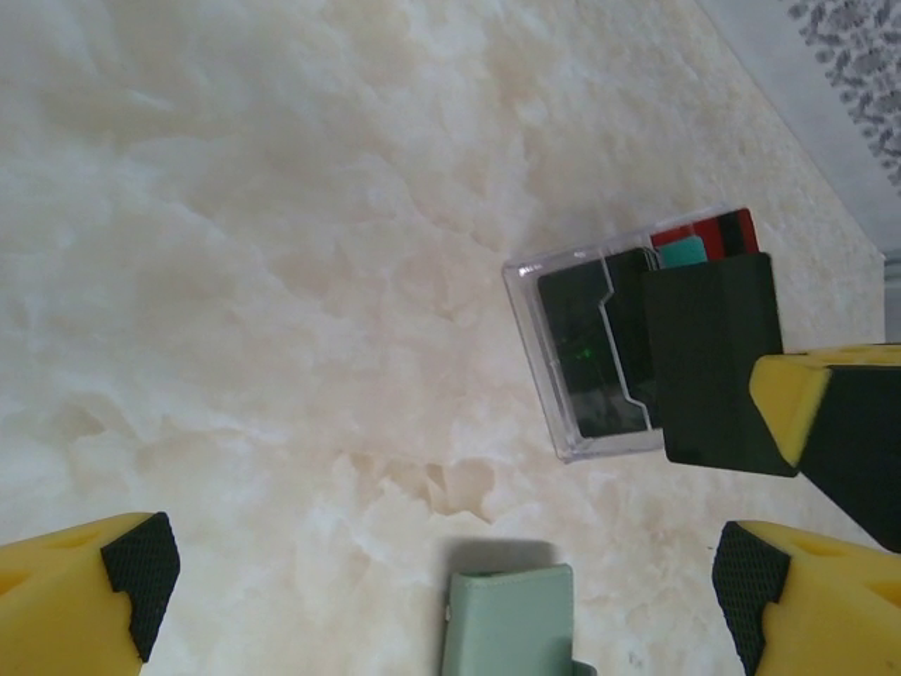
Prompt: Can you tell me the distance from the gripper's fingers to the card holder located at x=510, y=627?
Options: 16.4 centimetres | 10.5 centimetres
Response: 16.4 centimetres

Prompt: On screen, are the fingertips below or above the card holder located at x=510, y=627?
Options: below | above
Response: above

